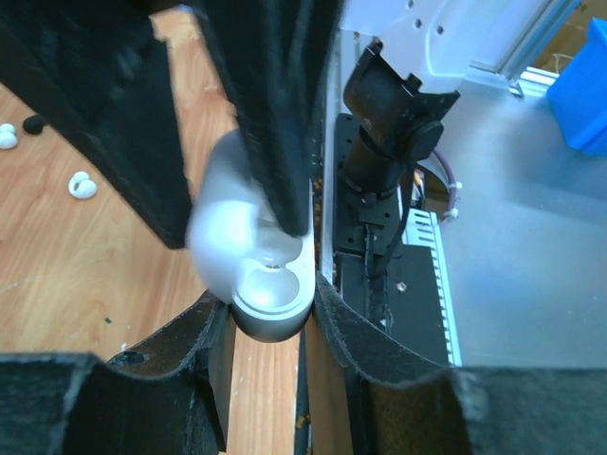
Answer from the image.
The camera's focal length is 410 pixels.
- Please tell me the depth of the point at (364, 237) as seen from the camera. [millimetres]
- About 410 mm.
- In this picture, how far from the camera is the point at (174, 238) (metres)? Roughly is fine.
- About 0.12 m.
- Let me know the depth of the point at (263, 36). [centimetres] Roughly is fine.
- About 8 cm.
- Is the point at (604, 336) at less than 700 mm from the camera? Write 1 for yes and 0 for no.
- 1
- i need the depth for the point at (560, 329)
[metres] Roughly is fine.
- About 0.41 m.
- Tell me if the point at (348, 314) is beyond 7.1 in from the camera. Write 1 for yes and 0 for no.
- 0
